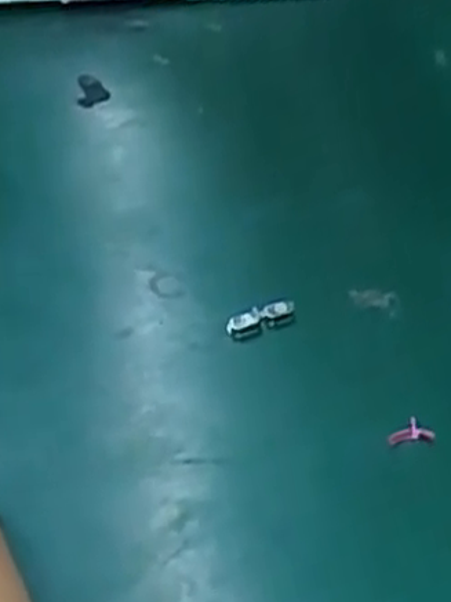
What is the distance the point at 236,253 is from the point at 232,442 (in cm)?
9.0

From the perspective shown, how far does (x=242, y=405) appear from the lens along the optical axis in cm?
32.8

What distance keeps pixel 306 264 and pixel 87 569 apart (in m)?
0.14

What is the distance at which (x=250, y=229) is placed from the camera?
391 mm

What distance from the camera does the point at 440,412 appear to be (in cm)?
33.0

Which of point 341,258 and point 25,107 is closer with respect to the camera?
point 341,258

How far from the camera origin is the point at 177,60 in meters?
0.49

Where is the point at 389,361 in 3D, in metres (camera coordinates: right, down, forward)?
(0.056, 0.020, 0.341)

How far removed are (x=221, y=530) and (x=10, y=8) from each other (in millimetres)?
333

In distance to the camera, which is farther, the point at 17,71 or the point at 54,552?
the point at 17,71

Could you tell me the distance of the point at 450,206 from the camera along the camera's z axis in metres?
0.41

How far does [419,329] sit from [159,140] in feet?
0.49

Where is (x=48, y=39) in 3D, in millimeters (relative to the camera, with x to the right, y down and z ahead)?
(-84, -123, 506)

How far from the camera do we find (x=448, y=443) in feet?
1.06

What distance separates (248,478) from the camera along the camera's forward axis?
1.013 feet

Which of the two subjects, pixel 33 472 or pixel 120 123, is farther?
pixel 120 123

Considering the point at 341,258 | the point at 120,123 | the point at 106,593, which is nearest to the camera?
the point at 106,593

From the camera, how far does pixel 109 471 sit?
1.027ft

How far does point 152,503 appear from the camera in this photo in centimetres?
30.2

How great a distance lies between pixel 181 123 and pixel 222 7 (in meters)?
0.12

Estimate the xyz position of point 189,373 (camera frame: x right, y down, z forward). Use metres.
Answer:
(-0.012, 0.025, 0.342)

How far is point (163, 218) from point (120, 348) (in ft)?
0.22

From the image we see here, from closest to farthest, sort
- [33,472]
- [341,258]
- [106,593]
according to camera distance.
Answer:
[106,593], [33,472], [341,258]
